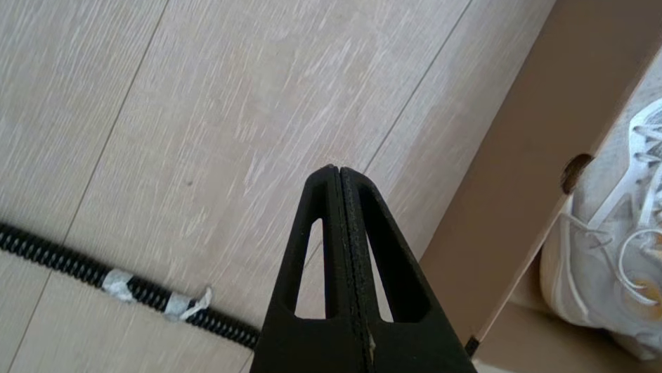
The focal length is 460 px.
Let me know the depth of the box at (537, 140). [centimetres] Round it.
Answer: roughly 34 centimeters
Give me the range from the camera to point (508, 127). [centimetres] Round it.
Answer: roughly 38 centimeters
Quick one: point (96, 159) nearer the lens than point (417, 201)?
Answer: yep
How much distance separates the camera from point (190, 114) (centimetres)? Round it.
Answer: roughly 36 centimeters
